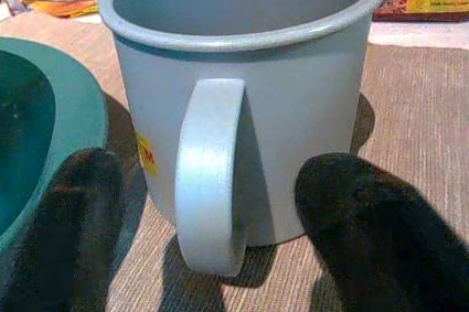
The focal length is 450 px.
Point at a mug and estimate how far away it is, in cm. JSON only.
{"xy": [241, 85], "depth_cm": 10.6}
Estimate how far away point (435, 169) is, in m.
0.167
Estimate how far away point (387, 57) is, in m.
0.239
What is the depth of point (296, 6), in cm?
16.5
